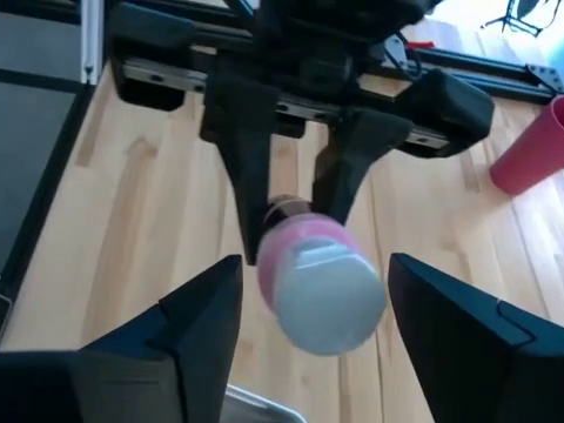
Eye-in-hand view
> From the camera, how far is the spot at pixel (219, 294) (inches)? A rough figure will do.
I'd estimate 3 inches.
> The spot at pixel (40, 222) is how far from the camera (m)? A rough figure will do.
Depth: 0.41 metres.
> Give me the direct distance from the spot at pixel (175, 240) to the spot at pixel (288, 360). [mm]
roughly 175 millimetres
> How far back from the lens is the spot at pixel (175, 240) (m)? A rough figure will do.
About 0.43 metres.
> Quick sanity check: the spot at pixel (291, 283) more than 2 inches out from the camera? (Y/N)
Y
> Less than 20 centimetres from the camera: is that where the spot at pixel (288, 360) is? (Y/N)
N
